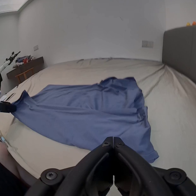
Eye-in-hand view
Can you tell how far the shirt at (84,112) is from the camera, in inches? 12.8
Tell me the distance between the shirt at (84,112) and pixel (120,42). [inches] 49.3
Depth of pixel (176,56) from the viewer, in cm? 63.6
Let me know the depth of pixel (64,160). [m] 0.193
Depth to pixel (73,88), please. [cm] 53.1
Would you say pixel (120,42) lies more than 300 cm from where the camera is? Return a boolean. false
